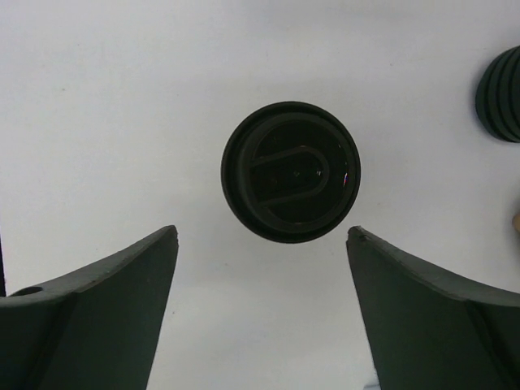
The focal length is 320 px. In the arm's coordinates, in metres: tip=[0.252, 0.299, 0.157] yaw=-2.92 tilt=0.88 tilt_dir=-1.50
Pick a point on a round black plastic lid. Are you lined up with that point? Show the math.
Round black plastic lid: pixel (291, 166)
Spot straight below the gripper: (250, 224)
Error right in the picture ≈ 0.024 m
Error up in the picture ≈ 0.034 m
Picture right, in the arm's axes = (cos(yaw), sin(yaw)) = (cos(-2.92), sin(-2.92)) = (-0.976, -0.220)
Picture up, in the arm's axes = (-sin(yaw), cos(yaw)) = (0.220, -0.976)
Move = error right × picture right + error up × picture up = 0.024 × (-0.976, -0.220) + 0.034 × (0.220, -0.976) = (-0.016, -0.038) m
Goal = tip + move = (0.252, 0.299) + (-0.016, -0.038) = (0.236, 0.261) m
Distance to move = √((-0.016)² + (-0.038)²) = 0.041 m
Lined up (within 0.02 m)? 0.041 ≥ 0.02, so no
